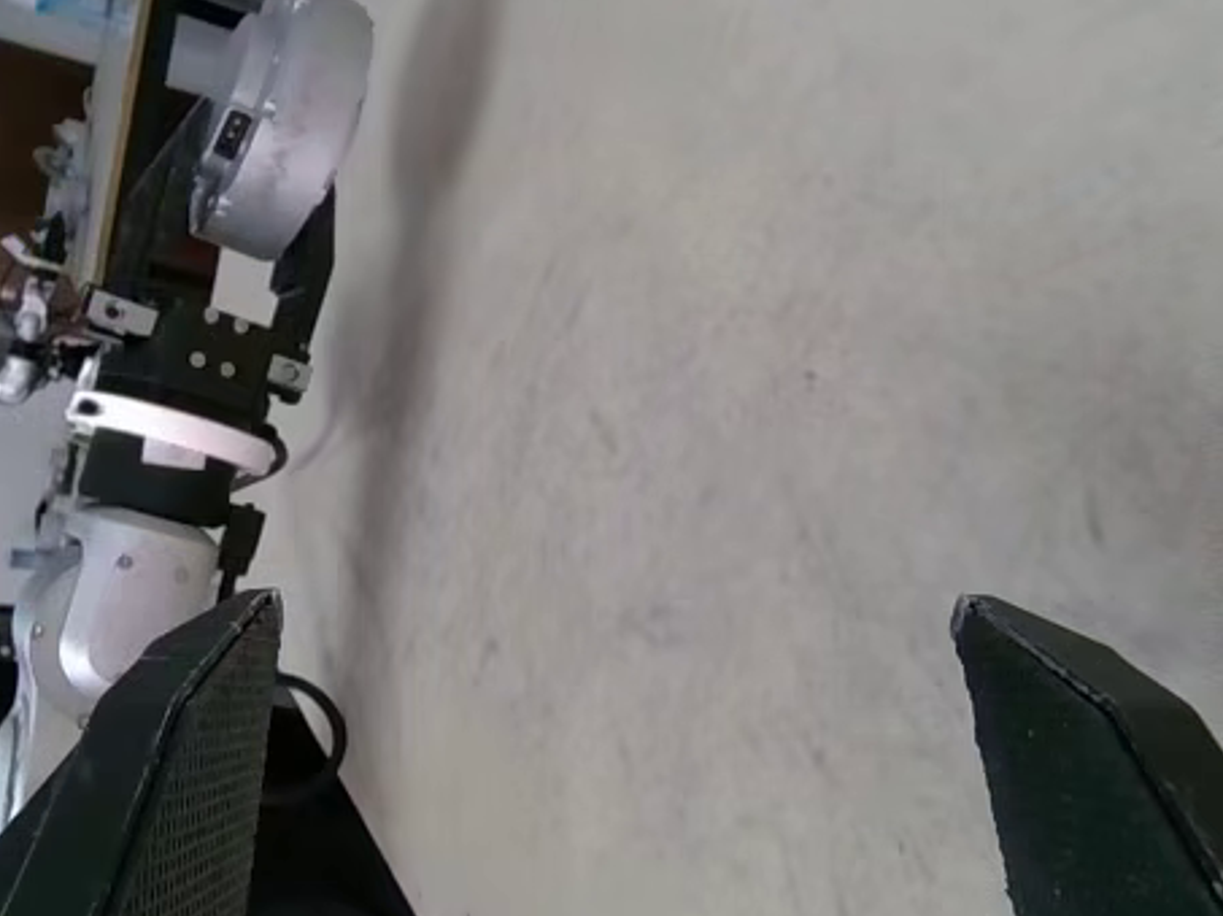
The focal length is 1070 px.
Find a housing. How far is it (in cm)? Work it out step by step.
Pixel: (282, 79)
Endpoints: (219, 91), (345, 146)
Apparent size = √((345 - 219)² + (146 - 91)²) = 137 px
Real size ≈ 4.1 cm
Distance = focal length × real size / apparent size = 1070 × 4.1 / 137 = 32.0 cm
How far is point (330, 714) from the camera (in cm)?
35.7
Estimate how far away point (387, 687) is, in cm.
32.8
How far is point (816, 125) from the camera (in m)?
0.195
